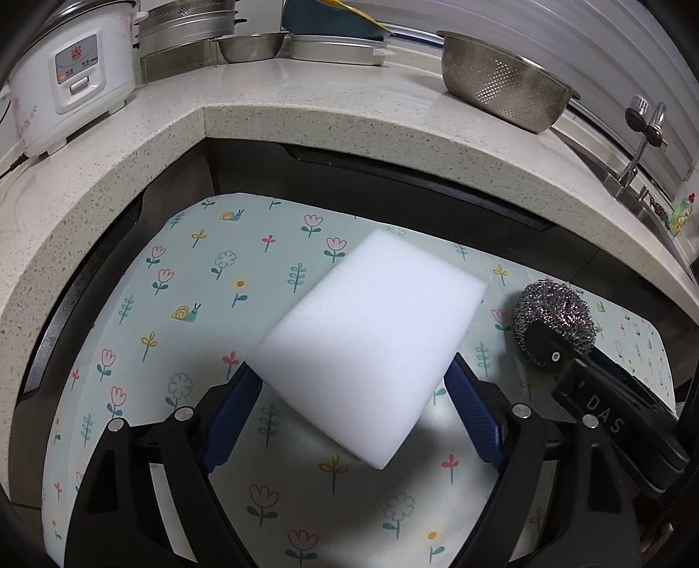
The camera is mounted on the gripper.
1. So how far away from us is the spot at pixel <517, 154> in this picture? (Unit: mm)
211 mm, roughly.
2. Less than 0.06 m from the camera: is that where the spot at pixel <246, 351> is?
no
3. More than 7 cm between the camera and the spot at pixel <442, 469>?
yes
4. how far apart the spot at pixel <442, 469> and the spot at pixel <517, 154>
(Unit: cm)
Somewhere around 28 cm.
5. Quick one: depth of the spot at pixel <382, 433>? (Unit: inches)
About 3 in from the camera.
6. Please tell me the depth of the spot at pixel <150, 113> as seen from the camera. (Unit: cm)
The spot at pixel <150, 113> sits about 20 cm away.
